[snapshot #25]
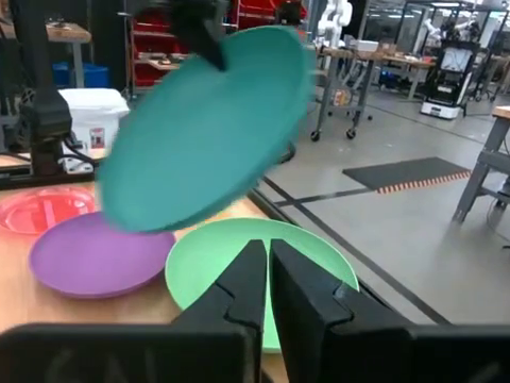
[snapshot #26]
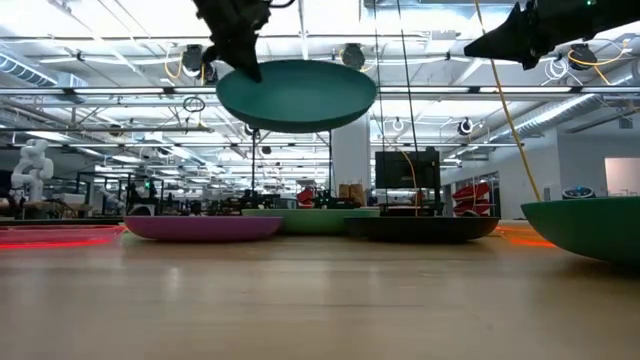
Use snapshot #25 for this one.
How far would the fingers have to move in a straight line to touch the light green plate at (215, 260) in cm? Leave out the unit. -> 38.3
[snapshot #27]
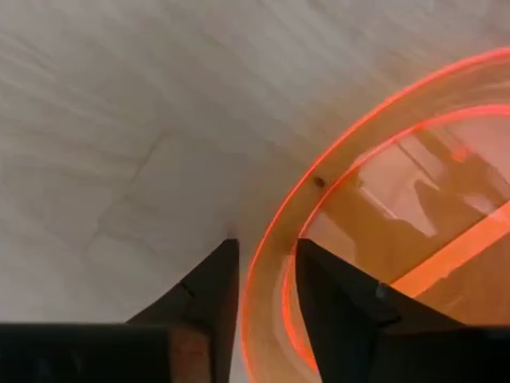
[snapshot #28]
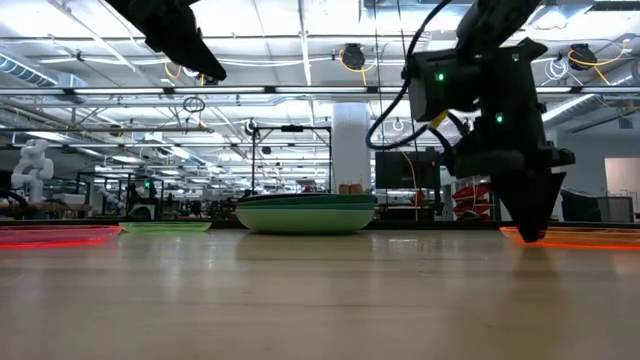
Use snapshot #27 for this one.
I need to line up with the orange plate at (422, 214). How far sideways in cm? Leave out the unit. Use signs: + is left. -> -6.1
